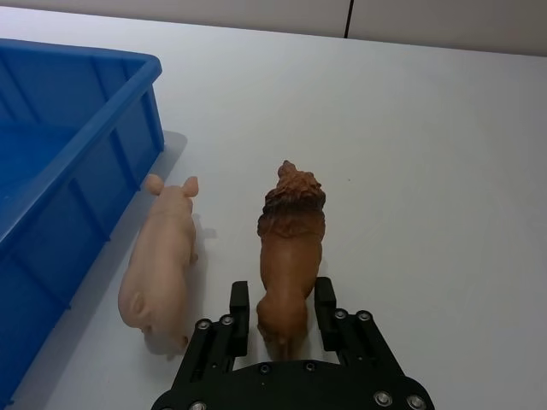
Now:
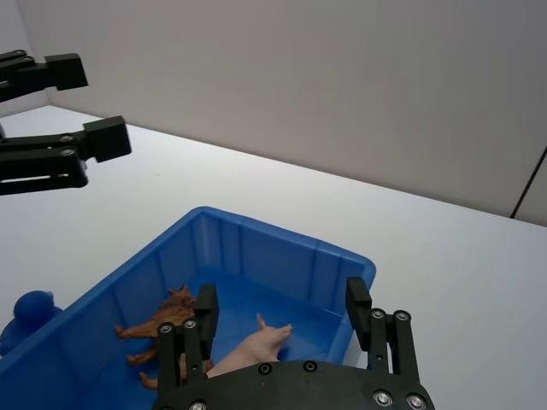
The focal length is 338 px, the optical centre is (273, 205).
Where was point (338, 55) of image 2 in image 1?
out of view
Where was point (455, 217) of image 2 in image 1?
[291, 41]
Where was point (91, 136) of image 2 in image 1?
out of view
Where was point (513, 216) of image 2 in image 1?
[346, 36]
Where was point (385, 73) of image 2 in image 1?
out of view
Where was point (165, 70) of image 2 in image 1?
out of view
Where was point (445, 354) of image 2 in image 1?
[264, 149]
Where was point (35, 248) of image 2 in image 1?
out of view
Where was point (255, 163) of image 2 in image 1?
[69, 19]
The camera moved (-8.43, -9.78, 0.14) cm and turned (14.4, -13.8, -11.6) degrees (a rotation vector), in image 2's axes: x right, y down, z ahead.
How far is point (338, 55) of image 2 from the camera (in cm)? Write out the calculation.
Same point in image 1: out of view, so can't triangulate
Depth ~ 46.1 cm
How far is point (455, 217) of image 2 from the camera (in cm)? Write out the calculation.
Same point in image 1: (291, 41)
Lens distortion: small
Without the rotation = (291, 41) rotated by (-14.4, 13.8, 11.6) degrees = (394, 145)
Shift in y = 145 - 217 = -72 px
Pixels from centre = 145 - 205 = -60 px
Depth = (focal length * move down - pixels from centre * move ahead) / shift = (338 * (-9.78) - (-60) * 0.14) / (-72) = (-3305.64 - (-8.4)) / (-72) = -3297.24 / (-72) = 45.8 cm
